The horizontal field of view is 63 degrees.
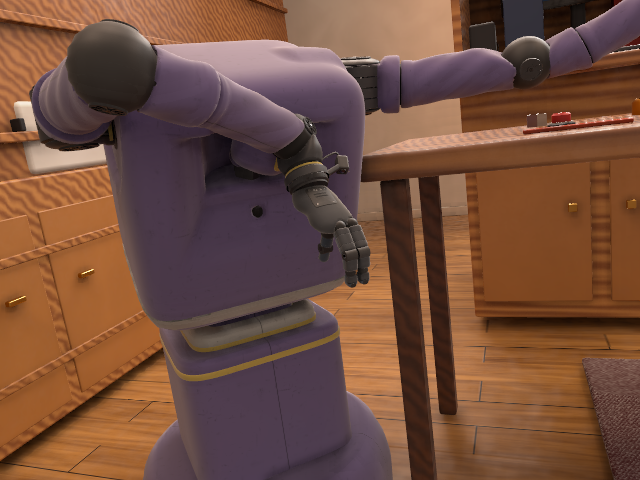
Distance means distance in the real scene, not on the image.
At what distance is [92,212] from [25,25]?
0.631 m

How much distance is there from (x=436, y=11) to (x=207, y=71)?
3995mm

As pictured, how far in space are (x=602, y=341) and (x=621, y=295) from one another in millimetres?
181

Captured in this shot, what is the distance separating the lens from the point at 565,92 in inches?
70.28

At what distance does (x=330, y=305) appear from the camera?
2.599 m

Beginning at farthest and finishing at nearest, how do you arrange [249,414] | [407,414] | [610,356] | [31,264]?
[610,356] → [31,264] → [407,414] → [249,414]

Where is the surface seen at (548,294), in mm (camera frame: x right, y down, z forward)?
(856, 204, 1954)

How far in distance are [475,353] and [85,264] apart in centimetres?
141.8

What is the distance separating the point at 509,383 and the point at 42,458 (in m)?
1.457

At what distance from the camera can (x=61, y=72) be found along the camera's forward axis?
1.879 ft

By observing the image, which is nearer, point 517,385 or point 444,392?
point 444,392

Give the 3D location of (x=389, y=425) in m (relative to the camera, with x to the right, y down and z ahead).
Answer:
(0.201, 0.537, 1.512)

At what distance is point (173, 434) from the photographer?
1240 millimetres

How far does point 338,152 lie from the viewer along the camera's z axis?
884mm

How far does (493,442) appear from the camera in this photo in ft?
4.506

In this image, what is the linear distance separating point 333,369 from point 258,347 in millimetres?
177

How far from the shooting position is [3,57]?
158.9 centimetres

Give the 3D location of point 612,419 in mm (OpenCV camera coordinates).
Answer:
(763, 468, 1361)

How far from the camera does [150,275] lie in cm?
85.2

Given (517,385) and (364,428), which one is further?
(517,385)

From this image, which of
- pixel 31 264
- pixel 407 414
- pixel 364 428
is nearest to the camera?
pixel 407 414

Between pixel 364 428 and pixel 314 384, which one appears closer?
pixel 314 384

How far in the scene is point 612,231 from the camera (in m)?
1.830
